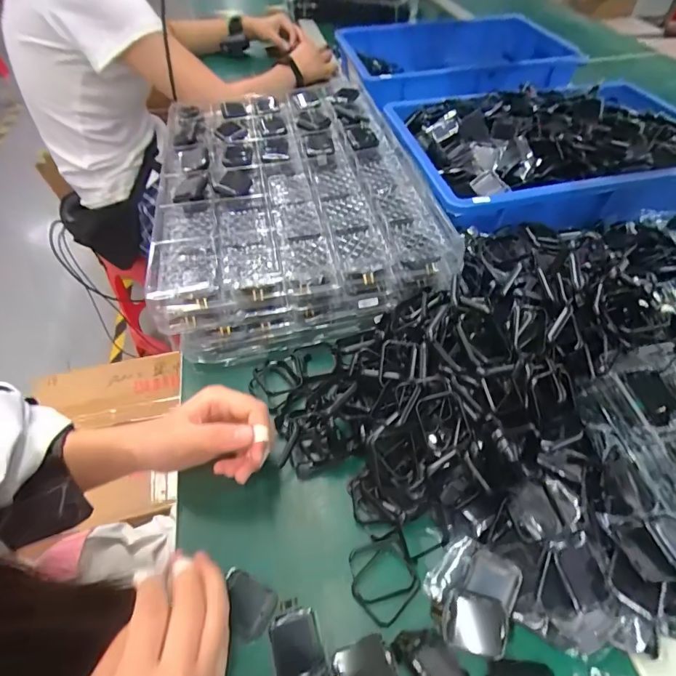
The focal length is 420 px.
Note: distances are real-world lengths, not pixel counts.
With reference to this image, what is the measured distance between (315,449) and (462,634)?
17.5 centimetres

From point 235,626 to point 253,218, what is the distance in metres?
0.388

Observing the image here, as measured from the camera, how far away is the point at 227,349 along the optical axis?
16.65 inches

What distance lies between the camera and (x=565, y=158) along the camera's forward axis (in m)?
0.517

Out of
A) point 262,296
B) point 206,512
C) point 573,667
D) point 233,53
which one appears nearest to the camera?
point 573,667

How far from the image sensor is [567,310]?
14.41 inches

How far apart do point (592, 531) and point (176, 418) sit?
1.039 ft

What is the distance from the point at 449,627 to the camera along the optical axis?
10.95 inches

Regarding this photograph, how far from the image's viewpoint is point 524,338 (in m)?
0.372

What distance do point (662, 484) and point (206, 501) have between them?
0.377m

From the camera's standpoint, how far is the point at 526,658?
0.904ft

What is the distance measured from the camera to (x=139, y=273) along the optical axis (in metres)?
1.001

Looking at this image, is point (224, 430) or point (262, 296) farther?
point (262, 296)

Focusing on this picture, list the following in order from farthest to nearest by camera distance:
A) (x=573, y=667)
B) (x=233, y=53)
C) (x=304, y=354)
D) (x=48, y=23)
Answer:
1. (x=233, y=53)
2. (x=48, y=23)
3. (x=304, y=354)
4. (x=573, y=667)

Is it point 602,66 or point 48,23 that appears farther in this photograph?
point 602,66

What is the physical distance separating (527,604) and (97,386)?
808 mm

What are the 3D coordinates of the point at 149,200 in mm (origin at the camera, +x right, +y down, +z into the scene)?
(-399, -290, 883)

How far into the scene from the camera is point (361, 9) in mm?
1184

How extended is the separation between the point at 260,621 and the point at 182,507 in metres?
0.111

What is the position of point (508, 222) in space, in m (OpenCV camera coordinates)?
(0.207, -0.141, 0.506)

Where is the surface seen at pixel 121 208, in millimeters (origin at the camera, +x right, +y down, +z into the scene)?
(-456, -274, 881)

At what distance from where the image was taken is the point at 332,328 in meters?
0.433

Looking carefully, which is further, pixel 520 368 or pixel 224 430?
pixel 520 368
